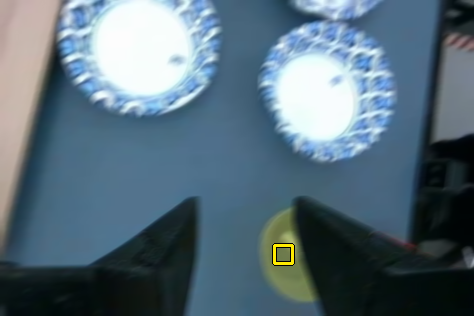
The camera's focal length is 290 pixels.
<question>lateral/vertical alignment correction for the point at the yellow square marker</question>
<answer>7.5 cm to the right; 20.3 cm down.</answer>
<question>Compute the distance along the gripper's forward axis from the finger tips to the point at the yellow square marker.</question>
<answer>23.1 cm.</answer>
